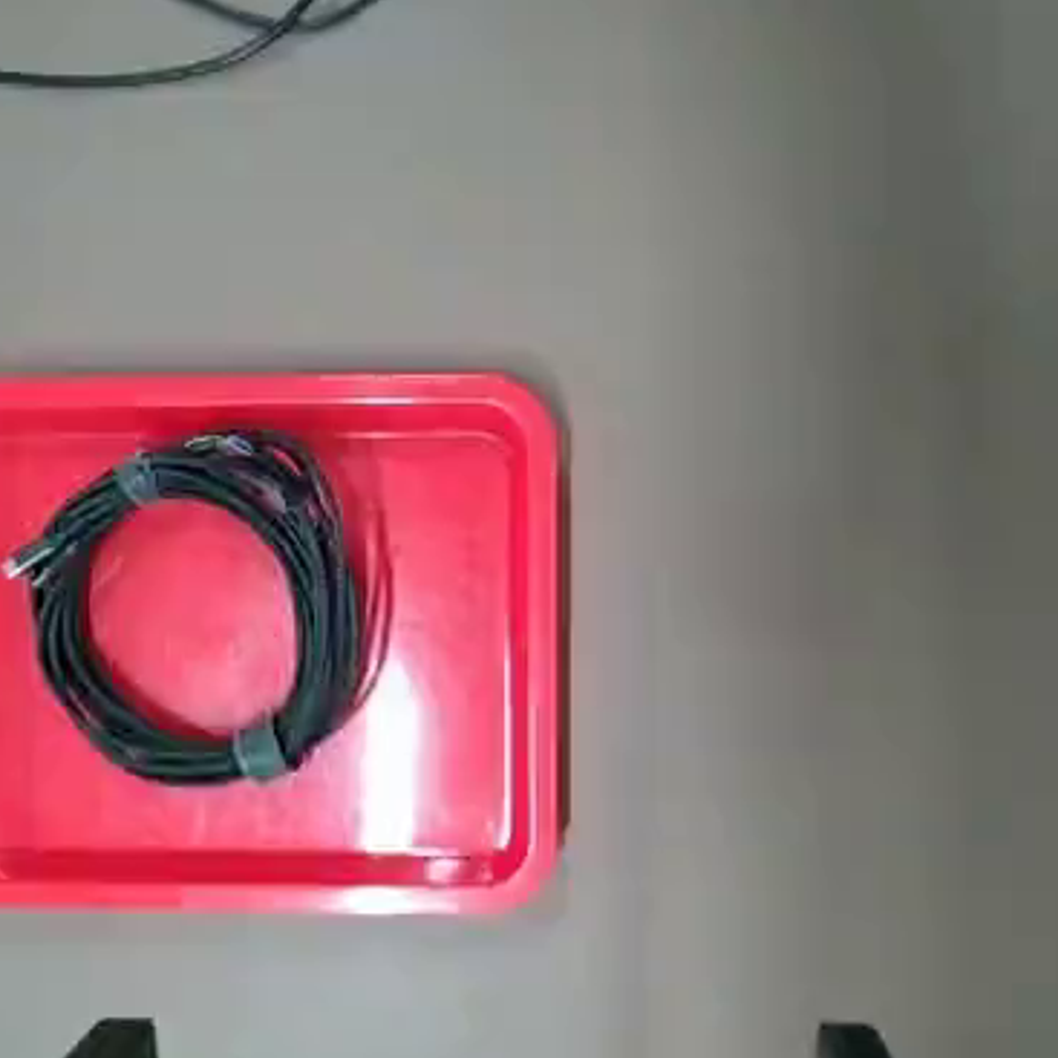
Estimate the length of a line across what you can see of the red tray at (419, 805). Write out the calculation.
Real span: about 26.8 cm
Opposite edges: (223, 379), (223, 909)
Apparent span = 909 - 379 = 530 px
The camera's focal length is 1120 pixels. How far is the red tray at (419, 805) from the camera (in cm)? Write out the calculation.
Depth = focal length * real span / apparent span = 1120 * 26.8 / 530 = 56.6 cm
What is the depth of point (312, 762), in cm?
58.9
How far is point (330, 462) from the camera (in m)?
0.573
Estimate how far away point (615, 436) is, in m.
0.566
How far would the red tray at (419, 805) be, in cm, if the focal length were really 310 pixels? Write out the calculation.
Depth = focal length * real span / apparent span = 310 * 26.8 / 530 = 15.7 cm
